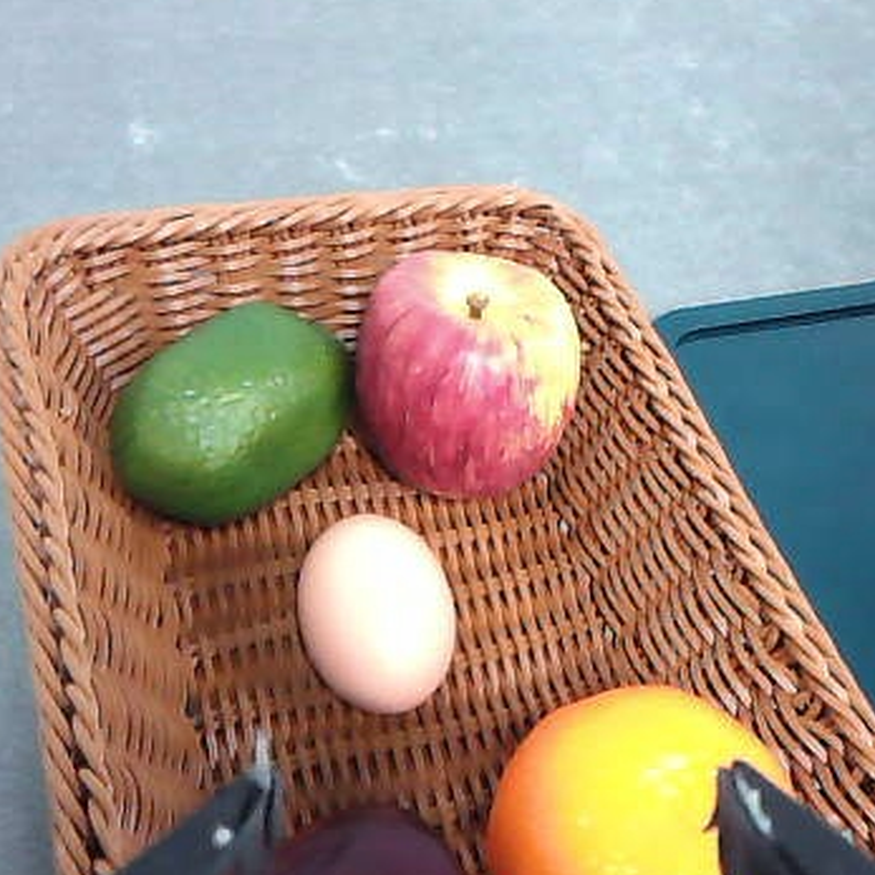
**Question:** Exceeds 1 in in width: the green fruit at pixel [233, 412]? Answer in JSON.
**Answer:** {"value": true}

